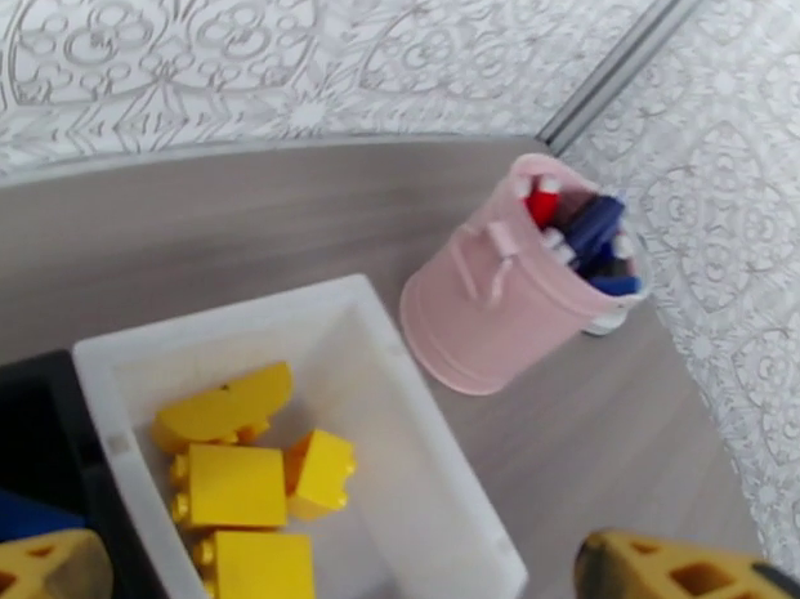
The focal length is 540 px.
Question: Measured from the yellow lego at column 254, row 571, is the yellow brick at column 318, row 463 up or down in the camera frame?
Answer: up

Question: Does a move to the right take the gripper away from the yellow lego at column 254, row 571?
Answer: yes

